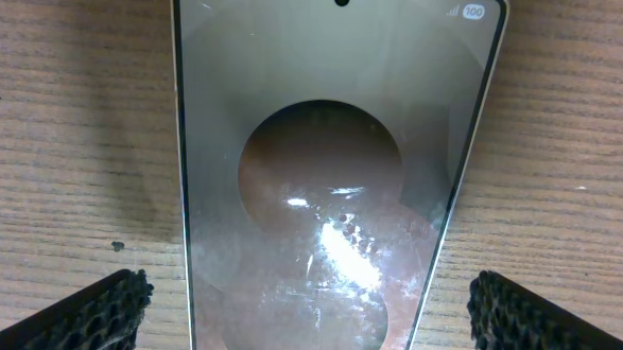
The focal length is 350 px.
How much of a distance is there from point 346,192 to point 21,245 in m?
0.11

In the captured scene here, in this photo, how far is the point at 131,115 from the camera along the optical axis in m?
0.10

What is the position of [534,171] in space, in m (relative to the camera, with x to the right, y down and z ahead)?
(0.069, -0.001, 0.107)

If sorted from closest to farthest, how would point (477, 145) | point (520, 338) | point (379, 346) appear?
point (520, 338) < point (477, 145) < point (379, 346)

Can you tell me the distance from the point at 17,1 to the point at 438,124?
113mm

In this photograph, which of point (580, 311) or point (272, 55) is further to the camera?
point (580, 311)

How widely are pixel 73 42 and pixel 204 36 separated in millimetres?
35

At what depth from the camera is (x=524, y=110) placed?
0.325 feet

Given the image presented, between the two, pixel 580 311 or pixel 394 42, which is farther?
pixel 580 311

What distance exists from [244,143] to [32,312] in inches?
4.06

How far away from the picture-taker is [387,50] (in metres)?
0.09

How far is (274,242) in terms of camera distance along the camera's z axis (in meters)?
0.11

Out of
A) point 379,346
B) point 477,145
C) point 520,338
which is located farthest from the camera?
point 379,346

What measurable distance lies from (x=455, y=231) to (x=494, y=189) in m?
0.02

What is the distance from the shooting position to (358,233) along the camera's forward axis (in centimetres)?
10.8

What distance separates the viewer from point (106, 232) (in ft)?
0.36

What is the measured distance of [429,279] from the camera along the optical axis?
119 mm

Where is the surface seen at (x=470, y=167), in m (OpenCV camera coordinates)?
(0.049, -0.002, 0.105)

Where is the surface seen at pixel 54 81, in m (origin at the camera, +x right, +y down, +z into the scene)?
(-0.069, -0.025, 0.091)

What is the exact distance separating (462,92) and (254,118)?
0.06m

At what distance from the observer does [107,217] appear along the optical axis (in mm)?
108

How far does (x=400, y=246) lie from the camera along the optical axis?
0.11 m
